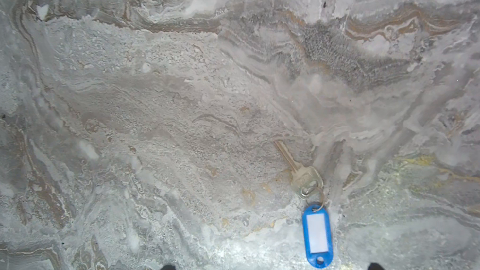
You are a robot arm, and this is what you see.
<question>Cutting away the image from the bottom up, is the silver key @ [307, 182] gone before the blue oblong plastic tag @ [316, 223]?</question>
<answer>no</answer>
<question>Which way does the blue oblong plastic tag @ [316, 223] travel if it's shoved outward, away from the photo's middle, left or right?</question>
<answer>right</answer>
